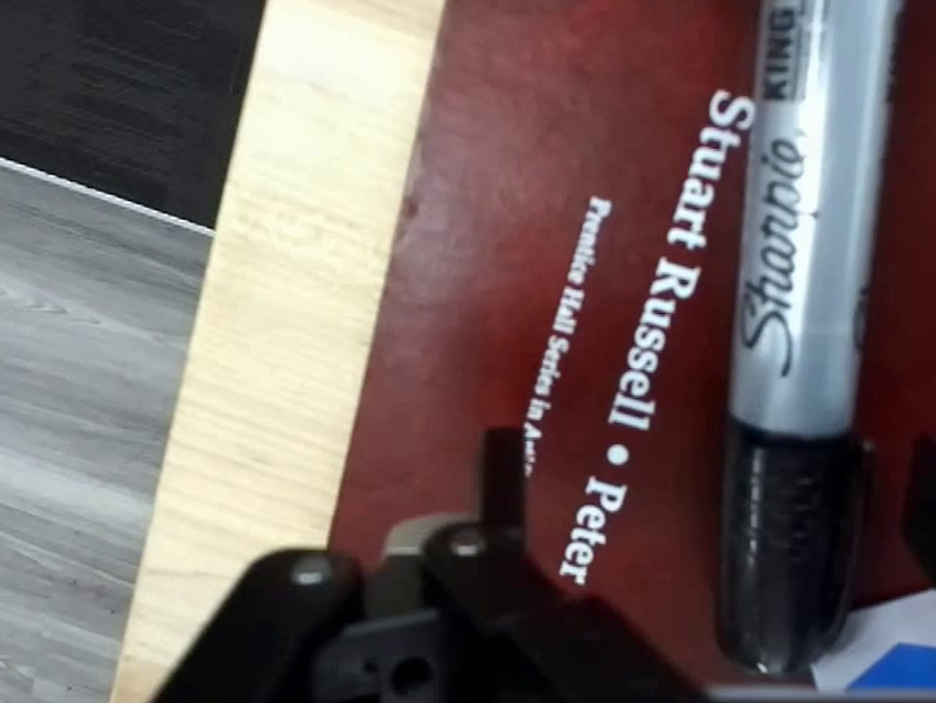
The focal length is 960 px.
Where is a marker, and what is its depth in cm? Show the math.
Position in the image: (794, 488)
Edge pixels: (740, 281), (866, 291)
Apparent span = √((866 − 740)² + (291 − 281)²) = 126 px
Physical span ≈ 2.0 cm
Distance from the camera = focal length × physical span / apparent span = 960 × 2.0 / 126 = 15.2 cm
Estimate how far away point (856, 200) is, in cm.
14.7
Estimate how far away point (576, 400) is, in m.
0.184
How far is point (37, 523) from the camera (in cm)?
122.9
